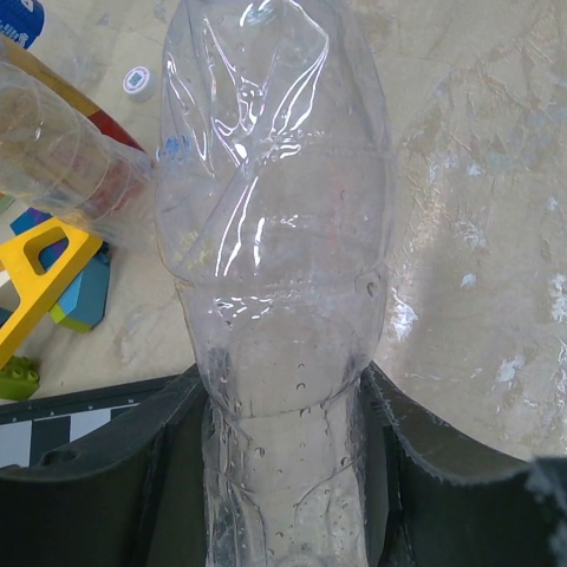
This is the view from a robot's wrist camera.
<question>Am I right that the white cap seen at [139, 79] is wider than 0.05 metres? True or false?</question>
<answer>false</answer>
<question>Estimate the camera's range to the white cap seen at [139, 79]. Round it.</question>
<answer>Roughly 42 centimetres from the viewpoint.</answer>
